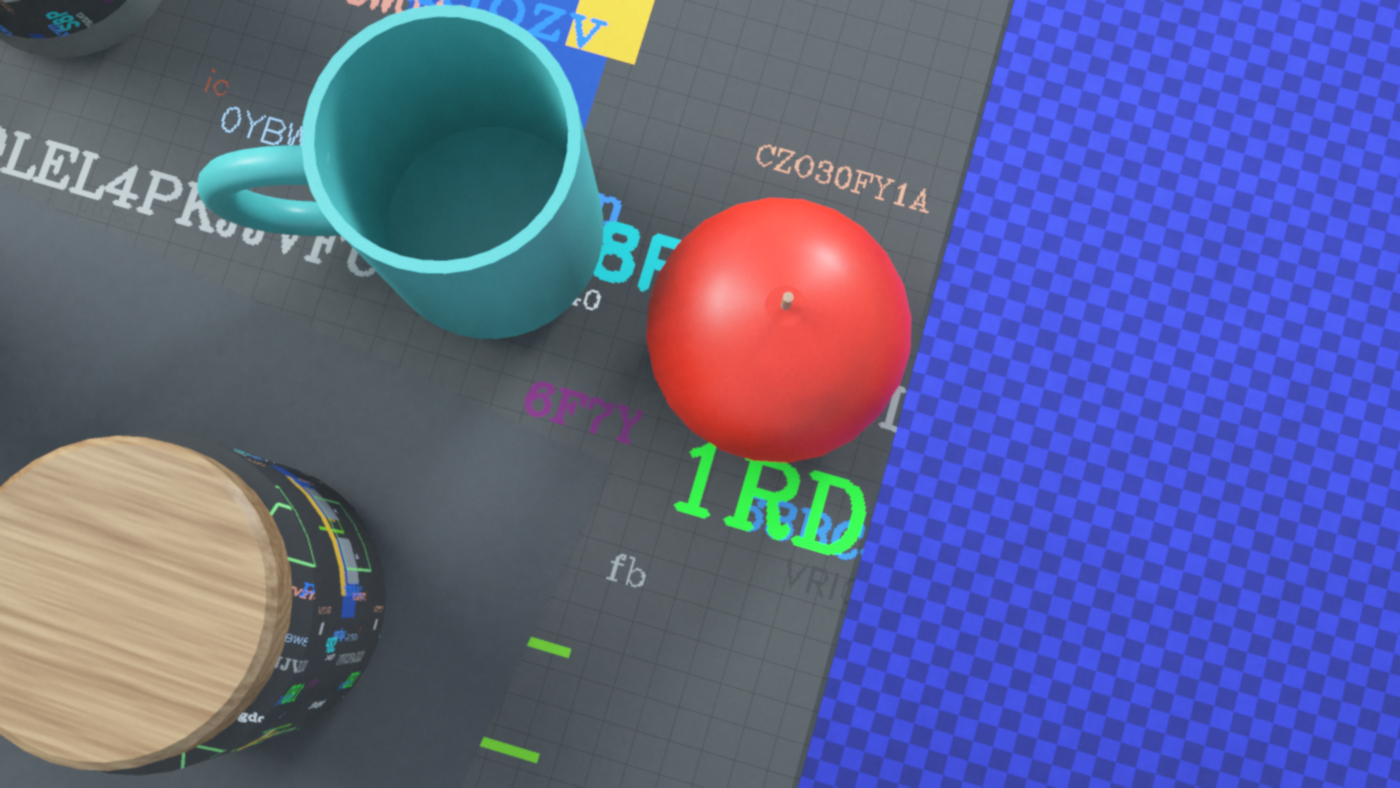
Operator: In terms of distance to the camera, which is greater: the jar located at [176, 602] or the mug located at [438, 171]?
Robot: mug
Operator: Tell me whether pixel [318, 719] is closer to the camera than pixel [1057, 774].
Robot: Yep.
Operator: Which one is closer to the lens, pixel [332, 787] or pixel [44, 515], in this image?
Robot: pixel [44, 515]
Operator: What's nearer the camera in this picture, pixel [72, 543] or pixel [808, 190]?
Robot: pixel [72, 543]
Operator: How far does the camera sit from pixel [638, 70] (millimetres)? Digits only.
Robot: 433
